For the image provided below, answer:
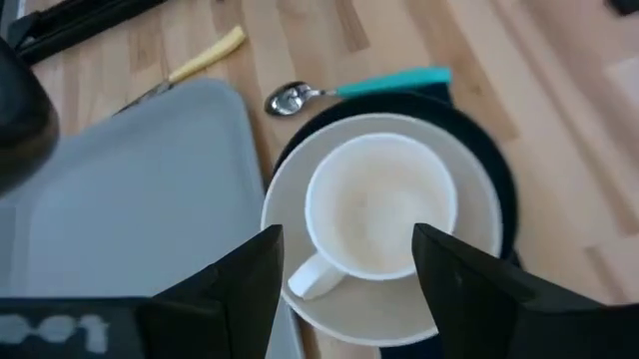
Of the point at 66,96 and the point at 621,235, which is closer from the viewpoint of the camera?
the point at 621,235

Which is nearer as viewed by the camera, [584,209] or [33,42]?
[584,209]

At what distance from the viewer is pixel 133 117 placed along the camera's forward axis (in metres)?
0.382

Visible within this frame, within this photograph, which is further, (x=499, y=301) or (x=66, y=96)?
(x=66, y=96)

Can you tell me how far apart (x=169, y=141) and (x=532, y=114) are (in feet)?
1.233

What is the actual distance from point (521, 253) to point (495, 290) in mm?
229

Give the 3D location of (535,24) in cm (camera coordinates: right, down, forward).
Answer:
(20.7, -15.4, 30.9)

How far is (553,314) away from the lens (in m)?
0.051

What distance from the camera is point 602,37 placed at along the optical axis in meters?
0.289

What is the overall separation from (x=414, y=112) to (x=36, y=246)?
450 mm

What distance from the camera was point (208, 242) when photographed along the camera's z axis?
32.4cm

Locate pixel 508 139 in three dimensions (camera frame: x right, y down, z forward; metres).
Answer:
(0.165, -0.039, 0.283)

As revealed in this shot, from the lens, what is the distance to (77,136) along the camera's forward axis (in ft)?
1.280

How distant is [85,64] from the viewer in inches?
18.24

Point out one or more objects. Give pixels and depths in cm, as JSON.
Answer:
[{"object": "bowl", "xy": [469, 215], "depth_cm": 20.8}]

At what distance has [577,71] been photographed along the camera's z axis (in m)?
0.286

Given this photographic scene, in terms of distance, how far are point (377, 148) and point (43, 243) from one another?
1.340 feet

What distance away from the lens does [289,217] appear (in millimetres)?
245
